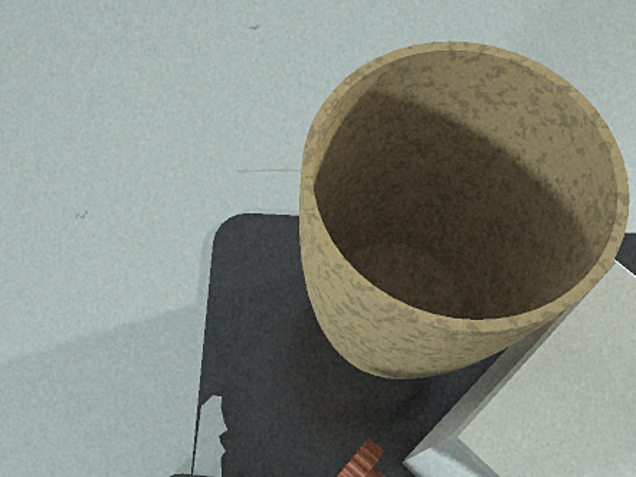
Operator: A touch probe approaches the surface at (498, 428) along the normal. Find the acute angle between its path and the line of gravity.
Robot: 0 deg
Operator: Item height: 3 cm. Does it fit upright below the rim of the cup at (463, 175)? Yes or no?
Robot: Yes
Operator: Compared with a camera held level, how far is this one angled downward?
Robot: 66 deg
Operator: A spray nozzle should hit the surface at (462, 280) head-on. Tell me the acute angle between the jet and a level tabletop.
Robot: 14 deg
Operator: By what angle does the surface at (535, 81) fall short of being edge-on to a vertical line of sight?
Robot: 2 deg
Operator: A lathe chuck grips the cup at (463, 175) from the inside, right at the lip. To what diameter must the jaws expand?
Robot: 5 cm
